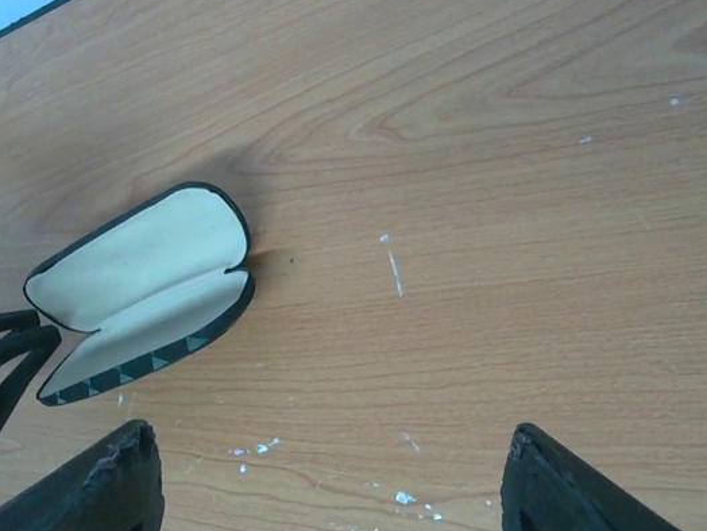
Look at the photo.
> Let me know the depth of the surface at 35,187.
16.6in
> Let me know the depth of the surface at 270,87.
12.9in
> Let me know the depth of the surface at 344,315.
10.8in
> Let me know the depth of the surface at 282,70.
12.8in
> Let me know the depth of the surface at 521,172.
9.8in
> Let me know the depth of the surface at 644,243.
8.7in
